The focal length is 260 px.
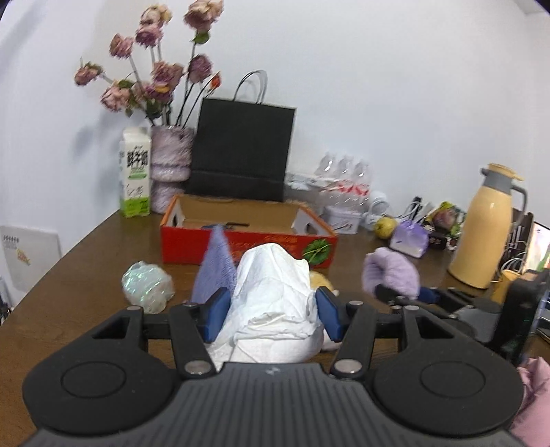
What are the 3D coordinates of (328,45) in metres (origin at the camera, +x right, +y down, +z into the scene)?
(0.182, -0.609, 0.677)

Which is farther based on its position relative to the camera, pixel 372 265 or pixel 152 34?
pixel 152 34

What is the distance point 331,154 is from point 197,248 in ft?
1.79

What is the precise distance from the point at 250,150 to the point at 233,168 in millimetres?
66

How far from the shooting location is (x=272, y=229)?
27.24 inches

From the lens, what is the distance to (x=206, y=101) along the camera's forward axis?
1.980 ft

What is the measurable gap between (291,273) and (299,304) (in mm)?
25

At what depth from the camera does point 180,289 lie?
0.37 meters

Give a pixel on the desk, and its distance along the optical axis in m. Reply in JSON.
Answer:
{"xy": [86, 275], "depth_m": 0.341}

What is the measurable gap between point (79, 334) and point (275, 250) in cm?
27.2

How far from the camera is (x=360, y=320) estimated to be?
8.8 cm

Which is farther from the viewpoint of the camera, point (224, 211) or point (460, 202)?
point (460, 202)

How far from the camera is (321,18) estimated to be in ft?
2.08

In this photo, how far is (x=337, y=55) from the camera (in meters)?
0.69

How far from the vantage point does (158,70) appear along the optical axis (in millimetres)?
454

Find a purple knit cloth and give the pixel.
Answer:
(215, 268)

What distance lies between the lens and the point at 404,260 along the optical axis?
281 mm

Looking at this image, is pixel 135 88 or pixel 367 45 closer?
pixel 135 88

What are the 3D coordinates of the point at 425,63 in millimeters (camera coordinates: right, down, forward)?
(602, -658, 725)
